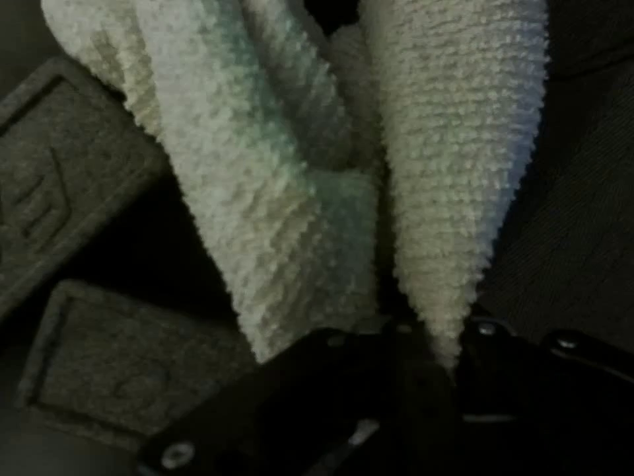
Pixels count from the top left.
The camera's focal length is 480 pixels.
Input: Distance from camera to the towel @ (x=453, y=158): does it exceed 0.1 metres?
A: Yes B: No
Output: A
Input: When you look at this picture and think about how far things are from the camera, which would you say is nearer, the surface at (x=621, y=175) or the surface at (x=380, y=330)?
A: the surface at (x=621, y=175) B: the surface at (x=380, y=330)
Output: B
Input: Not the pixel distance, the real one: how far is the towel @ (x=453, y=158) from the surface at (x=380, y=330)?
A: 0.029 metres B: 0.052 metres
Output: B
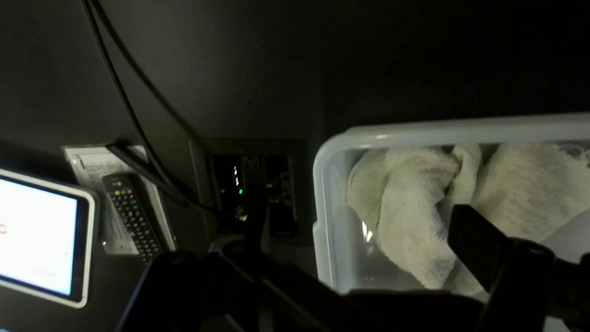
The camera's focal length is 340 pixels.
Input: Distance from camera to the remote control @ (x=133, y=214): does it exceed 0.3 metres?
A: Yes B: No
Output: A
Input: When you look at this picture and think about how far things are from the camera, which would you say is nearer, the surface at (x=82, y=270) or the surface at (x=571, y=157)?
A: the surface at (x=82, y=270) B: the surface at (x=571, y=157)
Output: B
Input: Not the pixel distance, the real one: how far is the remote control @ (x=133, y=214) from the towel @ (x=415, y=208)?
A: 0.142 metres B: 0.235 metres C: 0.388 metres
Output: C
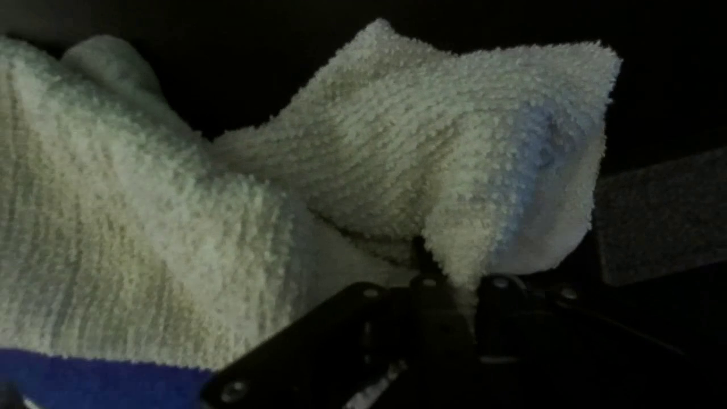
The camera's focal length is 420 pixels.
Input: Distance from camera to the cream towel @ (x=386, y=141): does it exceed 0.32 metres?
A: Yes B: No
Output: B
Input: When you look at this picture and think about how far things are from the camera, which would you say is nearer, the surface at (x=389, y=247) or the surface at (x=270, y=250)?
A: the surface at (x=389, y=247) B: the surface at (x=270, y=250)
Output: B
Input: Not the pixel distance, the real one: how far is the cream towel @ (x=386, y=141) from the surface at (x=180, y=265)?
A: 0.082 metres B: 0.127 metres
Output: A
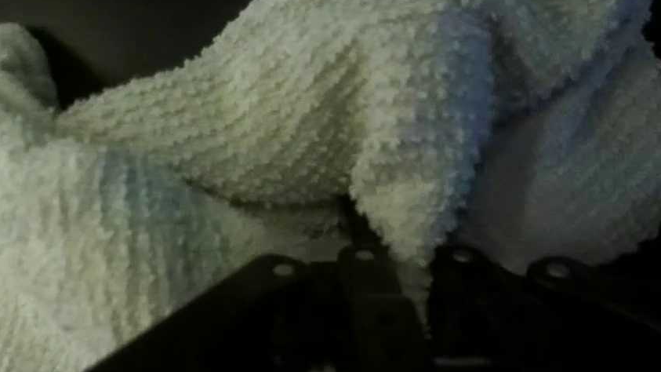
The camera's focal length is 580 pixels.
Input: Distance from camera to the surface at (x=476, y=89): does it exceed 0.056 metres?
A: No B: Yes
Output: B
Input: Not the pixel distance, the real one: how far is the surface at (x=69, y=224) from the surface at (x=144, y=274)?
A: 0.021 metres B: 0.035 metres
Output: A
